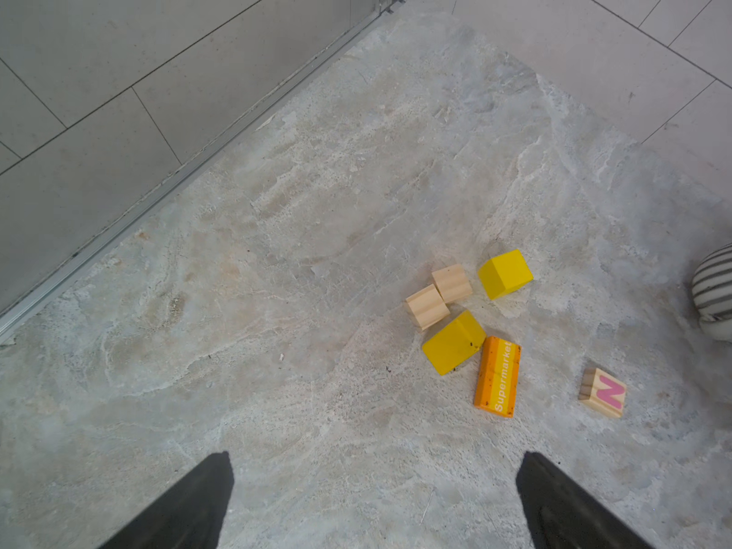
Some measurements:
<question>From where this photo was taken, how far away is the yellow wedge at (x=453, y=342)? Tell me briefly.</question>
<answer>The distance from the camera to the yellow wedge at (x=453, y=342) is 251 mm.</answer>
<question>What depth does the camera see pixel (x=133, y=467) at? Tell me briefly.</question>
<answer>Looking through the camera, pixel (x=133, y=467) is about 219 mm away.</answer>
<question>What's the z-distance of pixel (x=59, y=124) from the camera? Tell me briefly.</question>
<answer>Pixel (x=59, y=124) appears at a camera distance of 244 mm.</answer>
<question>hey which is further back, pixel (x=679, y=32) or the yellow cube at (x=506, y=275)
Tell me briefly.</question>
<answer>For pixel (x=679, y=32) versus the yellow cube at (x=506, y=275), the deeper object is pixel (x=679, y=32).</answer>
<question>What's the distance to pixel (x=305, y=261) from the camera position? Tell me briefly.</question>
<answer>The range from the camera to pixel (x=305, y=261) is 288 mm.</answer>
